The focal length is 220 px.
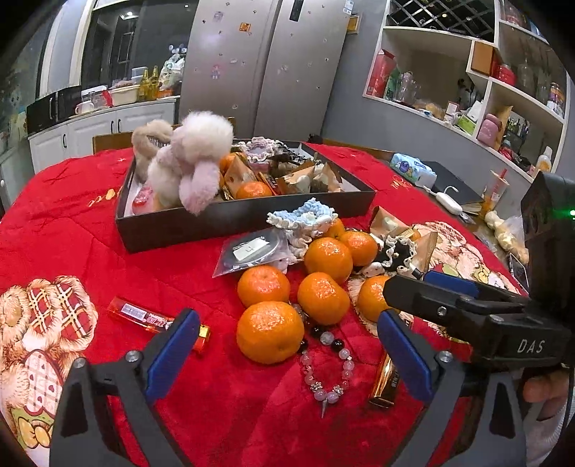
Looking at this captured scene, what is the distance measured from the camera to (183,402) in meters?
0.09

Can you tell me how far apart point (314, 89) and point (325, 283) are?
1.35 metres

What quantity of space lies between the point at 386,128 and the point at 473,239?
828mm

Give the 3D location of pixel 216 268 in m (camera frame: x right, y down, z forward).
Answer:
(-0.057, 0.018, 0.170)

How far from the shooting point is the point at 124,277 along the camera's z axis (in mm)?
146

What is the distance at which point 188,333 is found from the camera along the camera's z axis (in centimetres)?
9.3

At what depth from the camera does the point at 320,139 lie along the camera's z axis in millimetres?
666

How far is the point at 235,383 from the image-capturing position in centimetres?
11.2

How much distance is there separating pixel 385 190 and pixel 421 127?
0.67m

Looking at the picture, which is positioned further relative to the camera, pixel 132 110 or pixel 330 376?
pixel 132 110

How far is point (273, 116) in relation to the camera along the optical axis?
1115mm

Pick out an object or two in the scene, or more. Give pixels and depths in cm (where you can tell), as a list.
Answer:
- bagged disc (251, 250): 17.4 cm
- red lighter-like tube (158, 321): 12.1 cm
- black box (229, 219): 20.0 cm
- bead bracelet (325, 374)

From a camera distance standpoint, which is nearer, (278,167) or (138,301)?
(138,301)

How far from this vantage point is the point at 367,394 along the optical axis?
0.387ft

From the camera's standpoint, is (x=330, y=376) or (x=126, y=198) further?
(x=126, y=198)

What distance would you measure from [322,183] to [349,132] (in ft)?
3.65

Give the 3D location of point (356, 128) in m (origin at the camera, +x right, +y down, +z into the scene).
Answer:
(0.396, -0.683, 1.100)

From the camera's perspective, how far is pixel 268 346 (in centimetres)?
11.2
